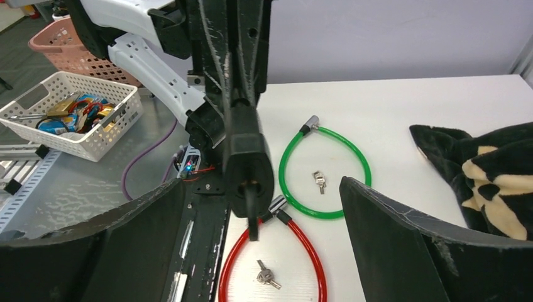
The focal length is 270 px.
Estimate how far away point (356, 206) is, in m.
0.124
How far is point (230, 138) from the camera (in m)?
0.149
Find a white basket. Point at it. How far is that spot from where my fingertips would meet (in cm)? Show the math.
Where the fingertips would meet: at (262, 182), depth ≈ 15.0 cm
White basket: at (63, 83), depth ≈ 78.0 cm
Forward = object depth − fingertip depth = 78.0 − 15.0 = 63.0 cm
Right of the fingertips ≈ -58.1 cm
Down from the fingertips ≈ -21.5 cm
Distance = √(forward² + right² + down²) = √(63.0² + (-58.1)² + (-21.5)²) = 88.4 cm
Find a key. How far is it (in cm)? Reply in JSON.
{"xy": [265, 277], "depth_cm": 43.3}
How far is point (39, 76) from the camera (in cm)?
256.1
